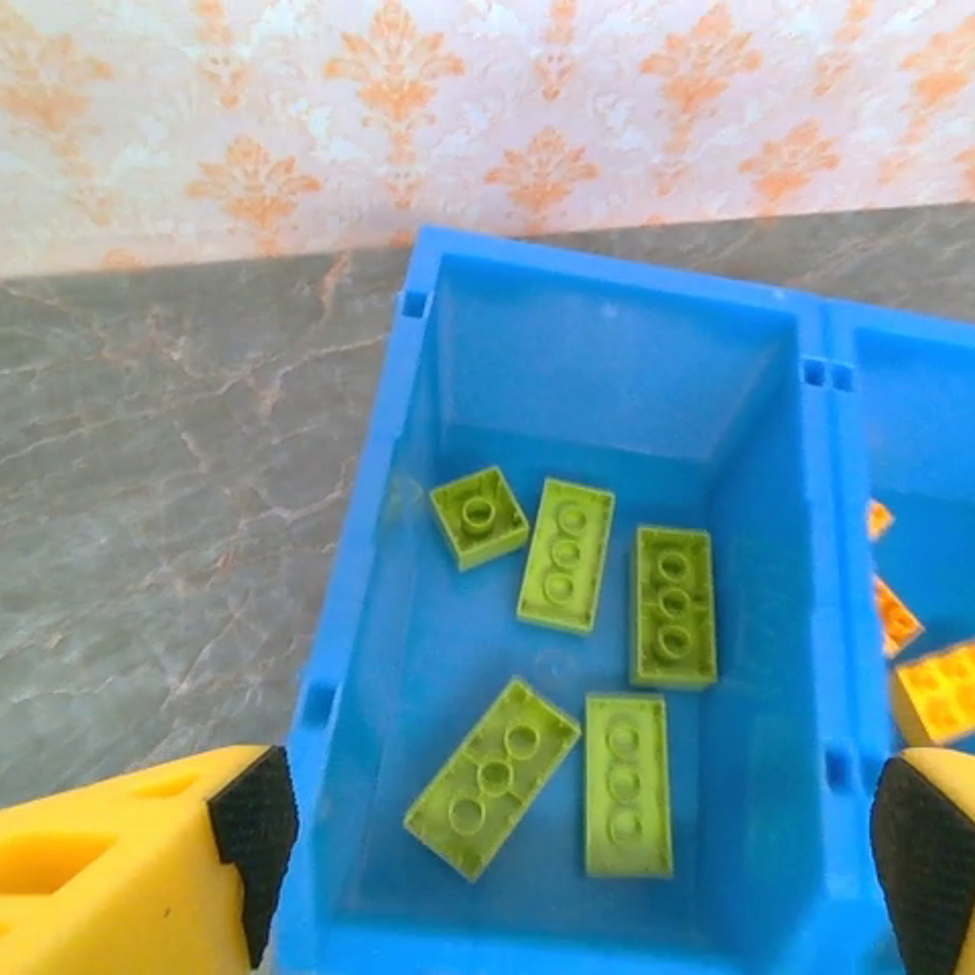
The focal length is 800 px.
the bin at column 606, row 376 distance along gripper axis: 25.2 centimetres
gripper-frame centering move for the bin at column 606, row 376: right 0.8 centimetres, then down 3.1 centimetres
